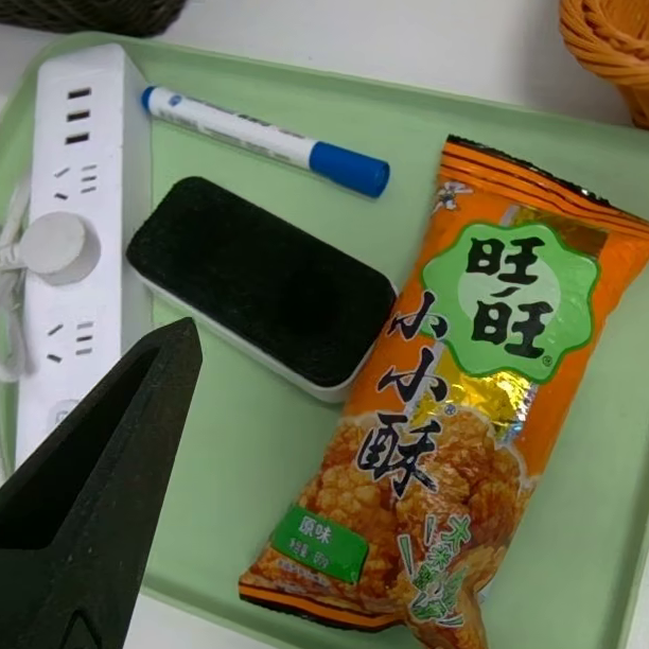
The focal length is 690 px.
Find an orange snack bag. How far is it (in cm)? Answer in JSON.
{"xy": [438, 438], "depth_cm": 24.6}
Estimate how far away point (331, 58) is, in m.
0.374
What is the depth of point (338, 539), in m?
0.246
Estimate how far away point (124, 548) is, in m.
0.087
